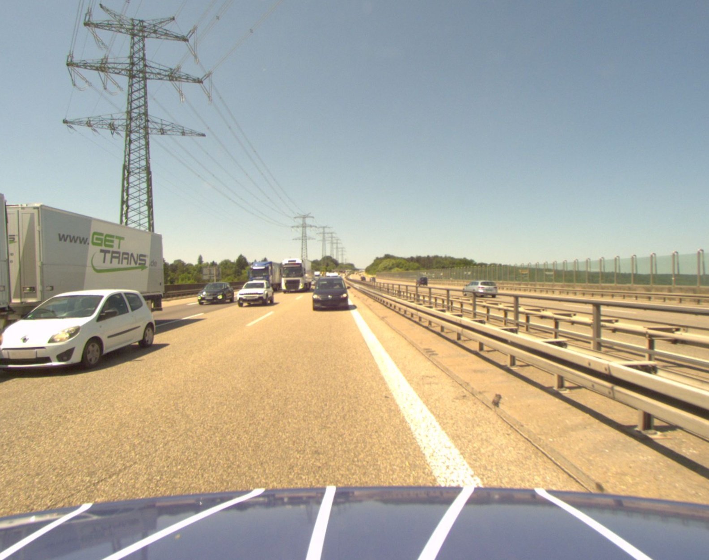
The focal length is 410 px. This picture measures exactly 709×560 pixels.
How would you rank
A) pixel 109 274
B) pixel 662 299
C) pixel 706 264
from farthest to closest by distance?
pixel 662 299, pixel 706 264, pixel 109 274

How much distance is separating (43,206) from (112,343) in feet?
14.7

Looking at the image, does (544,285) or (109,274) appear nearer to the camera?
(109,274)

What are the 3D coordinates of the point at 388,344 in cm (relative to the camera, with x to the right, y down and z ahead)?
(80, 160, 1014)

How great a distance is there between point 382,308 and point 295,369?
1325 centimetres

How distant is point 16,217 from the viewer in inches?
371

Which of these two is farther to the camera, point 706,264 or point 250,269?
point 250,269

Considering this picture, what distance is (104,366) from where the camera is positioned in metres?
7.70

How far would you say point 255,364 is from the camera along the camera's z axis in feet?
26.5

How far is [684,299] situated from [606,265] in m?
10.6

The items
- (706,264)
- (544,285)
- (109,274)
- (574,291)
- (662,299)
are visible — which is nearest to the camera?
(109,274)

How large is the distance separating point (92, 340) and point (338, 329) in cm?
738

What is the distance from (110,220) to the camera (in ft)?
41.7

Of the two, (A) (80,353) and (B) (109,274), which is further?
(B) (109,274)

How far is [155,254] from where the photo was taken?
16.0m

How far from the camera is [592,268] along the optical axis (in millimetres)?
40230

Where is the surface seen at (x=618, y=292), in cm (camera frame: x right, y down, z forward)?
(2117, 103, 3428)

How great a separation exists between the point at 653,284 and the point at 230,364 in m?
34.9

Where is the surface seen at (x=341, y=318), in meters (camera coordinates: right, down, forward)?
(-0.61, 1.61, 16.89)

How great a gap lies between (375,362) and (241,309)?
665 inches

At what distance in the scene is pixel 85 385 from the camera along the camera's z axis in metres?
6.62

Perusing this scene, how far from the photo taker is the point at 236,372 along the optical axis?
24.1ft

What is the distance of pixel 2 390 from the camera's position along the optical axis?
6393mm
